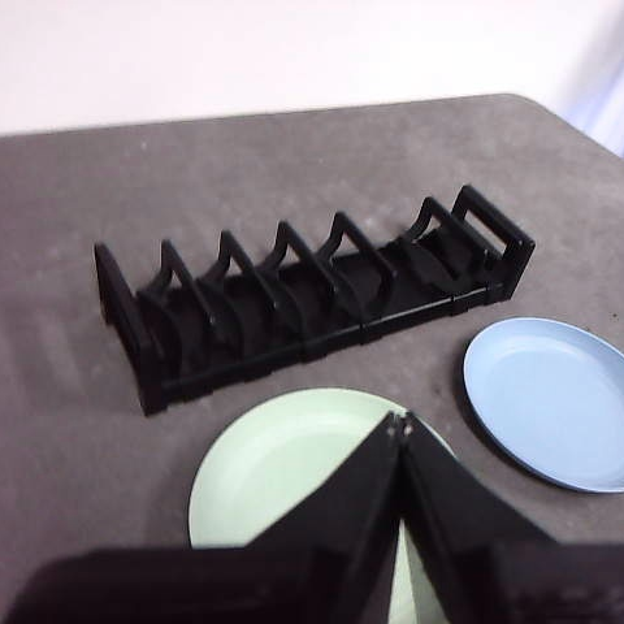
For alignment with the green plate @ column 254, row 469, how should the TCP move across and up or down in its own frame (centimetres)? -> Left: 10.8 centimetres; down: 19.0 centimetres.
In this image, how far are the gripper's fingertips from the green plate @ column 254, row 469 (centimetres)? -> 33.6 centimetres.
